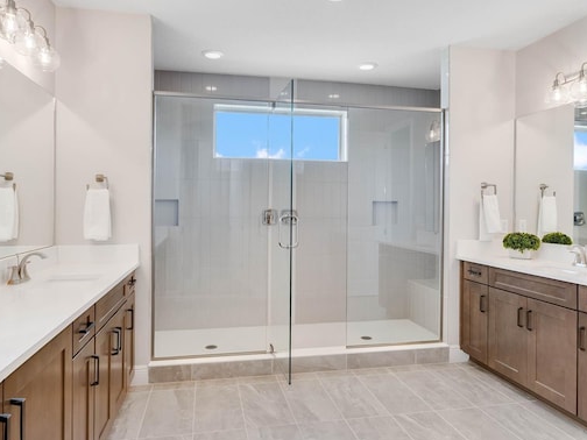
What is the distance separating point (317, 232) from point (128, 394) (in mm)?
2033

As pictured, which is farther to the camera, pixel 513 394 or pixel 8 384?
pixel 513 394

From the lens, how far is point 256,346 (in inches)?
128

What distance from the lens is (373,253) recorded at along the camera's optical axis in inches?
147

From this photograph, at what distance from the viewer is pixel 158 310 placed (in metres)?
3.11

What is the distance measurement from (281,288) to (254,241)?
49cm

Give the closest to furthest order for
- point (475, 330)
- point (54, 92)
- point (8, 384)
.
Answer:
point (8, 384)
point (54, 92)
point (475, 330)

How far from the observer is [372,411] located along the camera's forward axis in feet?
8.13

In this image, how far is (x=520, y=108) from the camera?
11.0 feet

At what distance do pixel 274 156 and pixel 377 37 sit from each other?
1264 millimetres

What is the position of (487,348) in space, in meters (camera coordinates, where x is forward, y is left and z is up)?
(3.01, -1.46, -0.97)

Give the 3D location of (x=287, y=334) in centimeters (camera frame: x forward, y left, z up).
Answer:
(298, 5, -86)

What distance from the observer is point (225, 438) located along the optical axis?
2168 millimetres

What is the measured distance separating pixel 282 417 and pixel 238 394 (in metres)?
0.43

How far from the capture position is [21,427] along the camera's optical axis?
1049 millimetres

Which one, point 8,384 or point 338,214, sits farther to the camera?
point 338,214

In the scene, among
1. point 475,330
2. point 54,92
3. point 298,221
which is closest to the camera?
point 54,92

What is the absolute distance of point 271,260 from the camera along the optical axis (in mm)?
3393

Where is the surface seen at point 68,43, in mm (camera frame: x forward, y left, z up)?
(2650, 1556, 1218)

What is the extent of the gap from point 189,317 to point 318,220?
1.45 meters

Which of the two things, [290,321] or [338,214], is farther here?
[338,214]

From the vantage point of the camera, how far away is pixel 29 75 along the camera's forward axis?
2304 millimetres

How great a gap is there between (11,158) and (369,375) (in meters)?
2.78
